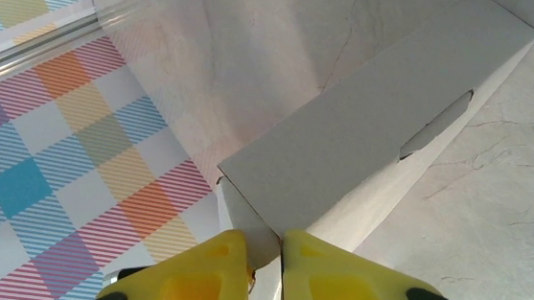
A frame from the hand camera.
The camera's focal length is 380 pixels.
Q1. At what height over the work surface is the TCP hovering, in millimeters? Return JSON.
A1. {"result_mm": 131}

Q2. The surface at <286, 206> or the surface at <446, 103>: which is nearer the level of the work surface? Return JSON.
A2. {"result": "surface at <446, 103>"}

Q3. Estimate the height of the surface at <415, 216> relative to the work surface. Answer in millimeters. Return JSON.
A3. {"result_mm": 0}

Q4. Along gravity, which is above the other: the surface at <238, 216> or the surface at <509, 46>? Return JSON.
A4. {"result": "surface at <238, 216>"}

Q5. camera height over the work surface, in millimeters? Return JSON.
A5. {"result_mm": 152}

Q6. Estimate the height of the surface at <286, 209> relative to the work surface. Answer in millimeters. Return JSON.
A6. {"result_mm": 121}

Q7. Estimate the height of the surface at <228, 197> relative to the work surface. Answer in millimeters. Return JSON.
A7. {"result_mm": 130}

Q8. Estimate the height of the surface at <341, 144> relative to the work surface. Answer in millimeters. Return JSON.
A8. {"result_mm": 97}

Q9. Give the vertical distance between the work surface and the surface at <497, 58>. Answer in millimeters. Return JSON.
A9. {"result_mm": 28}

